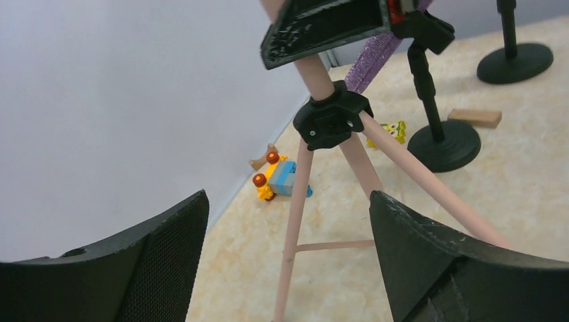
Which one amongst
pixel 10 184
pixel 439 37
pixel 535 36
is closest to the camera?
pixel 439 37

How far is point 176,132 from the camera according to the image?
63.1 centimetres

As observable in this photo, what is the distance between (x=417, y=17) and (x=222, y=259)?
0.512 m

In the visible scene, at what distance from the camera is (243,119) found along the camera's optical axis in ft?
2.468

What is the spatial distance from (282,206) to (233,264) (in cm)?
14.4

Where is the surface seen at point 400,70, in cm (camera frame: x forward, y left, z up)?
(72.6, -27.9, 22.9)

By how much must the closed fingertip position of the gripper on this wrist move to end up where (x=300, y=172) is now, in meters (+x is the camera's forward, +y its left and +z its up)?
(0.106, -0.010, 0.009)

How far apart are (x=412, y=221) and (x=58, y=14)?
2.048 ft

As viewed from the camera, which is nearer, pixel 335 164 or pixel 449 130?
pixel 449 130

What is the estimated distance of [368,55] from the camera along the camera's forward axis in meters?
0.399

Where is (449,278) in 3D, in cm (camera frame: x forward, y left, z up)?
(7.5, -4.2, -3.1)

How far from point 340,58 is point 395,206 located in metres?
0.938

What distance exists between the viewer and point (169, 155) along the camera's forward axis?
0.621 meters

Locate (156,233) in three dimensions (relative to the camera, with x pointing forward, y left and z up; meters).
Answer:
(0.091, 0.042, -0.023)

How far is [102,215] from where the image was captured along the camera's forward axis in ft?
1.761

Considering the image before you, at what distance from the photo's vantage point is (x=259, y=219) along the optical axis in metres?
0.593

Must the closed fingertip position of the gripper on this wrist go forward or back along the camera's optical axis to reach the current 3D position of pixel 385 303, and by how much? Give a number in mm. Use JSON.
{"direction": "forward", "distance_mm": 208}

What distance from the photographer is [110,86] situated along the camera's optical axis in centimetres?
53.6

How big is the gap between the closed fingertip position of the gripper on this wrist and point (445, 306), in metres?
0.086

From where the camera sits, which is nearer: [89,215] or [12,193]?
[12,193]

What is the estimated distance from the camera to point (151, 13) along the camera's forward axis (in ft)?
1.905

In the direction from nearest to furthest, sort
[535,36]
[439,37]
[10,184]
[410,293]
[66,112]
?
[410,293], [439,37], [10,184], [66,112], [535,36]

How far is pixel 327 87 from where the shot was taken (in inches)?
8.44

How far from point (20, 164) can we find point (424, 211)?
627 millimetres

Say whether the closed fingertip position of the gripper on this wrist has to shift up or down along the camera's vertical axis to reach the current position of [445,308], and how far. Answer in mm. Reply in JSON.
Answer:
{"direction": "down", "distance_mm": 21}

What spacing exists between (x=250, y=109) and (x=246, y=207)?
0.892 feet

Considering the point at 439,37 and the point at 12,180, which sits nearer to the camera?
the point at 439,37
